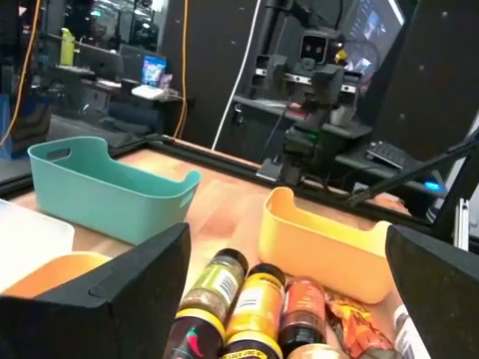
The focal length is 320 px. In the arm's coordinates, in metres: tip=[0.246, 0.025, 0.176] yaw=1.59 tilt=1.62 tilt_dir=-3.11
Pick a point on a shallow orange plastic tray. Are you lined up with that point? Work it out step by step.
Shallow orange plastic tray: at (315, 247)
Spot straight below the gripper: below the picture
Error right in the picture ≈ 0.115 m
Error up in the picture ≈ 0.291 m
Picture right, in the arm's axes = (cos(yaw), sin(yaw)) = (cos(1.59), sin(1.59)) = (-0.019, 1.000)
Picture up, in the arm's axes = (-sin(yaw), cos(yaw)) = (-1.000, -0.019)
Move = error right × picture right + error up × picture up = 0.115 × (-0.019, 1.000) + 0.291 × (-1.000, -0.019) = (-0.293, 0.109) m
Goal = tip + move = (0.246, 0.025) + (-0.293, 0.109) = (-0.047, 0.134) m
Length of the move = √((-0.293)² + 0.109²) = 0.313 m
Lined up (within 0.02 m)? 0.313 ≥ 0.02, so no
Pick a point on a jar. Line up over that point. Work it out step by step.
Jar: at (210, 297)
Spot straight below the gripper: below the picture
Error right in the picture ≈ -0.011 m
Error up in the picture ≈ 0.152 m
Picture right, in the arm's axes = (cos(yaw), sin(yaw)) = (cos(1.59), sin(1.59)) = (-0.019, 1.000)
Picture up, in the arm's axes = (-sin(yaw), cos(yaw)) = (-1.000, -0.019)
Move = error right × picture right + error up × picture up = -0.011 × (-0.019, 1.000) + 0.152 × (-1.000, -0.019) = (-0.152, -0.014) m
Goal = tip + move = (0.246, 0.025) + (-0.152, -0.014) = (0.094, 0.011) m
Length of the move = √((-0.152)² + (-0.014)²) = 0.153 m
Lined up to begin with (within 0.02 m)? 0.153 ≥ 0.02, so no
